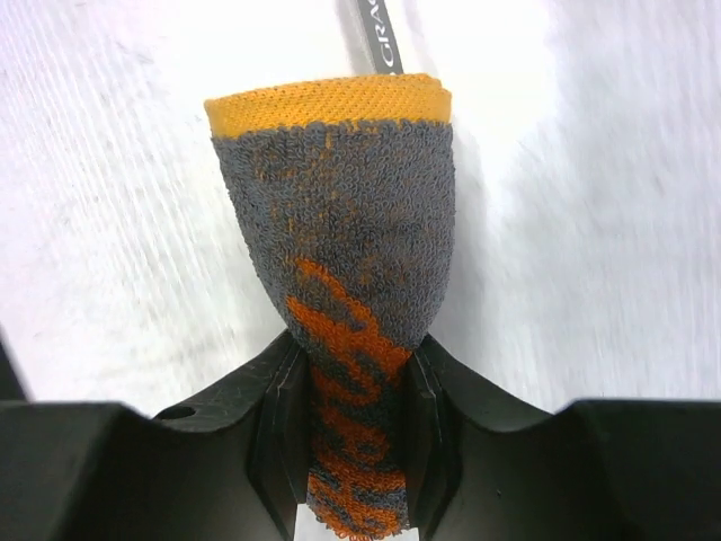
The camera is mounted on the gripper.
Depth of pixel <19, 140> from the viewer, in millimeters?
About 169 millimeters from the camera.
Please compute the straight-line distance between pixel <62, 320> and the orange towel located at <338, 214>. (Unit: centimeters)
About 15.8 centimeters, straight-line.
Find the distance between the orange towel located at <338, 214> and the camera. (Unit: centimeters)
Approximately 9.5 centimeters.
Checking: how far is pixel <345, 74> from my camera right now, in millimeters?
Maybe 147 millimeters.
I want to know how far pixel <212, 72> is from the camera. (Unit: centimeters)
15.3 centimeters.
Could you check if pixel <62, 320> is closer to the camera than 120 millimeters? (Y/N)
N.
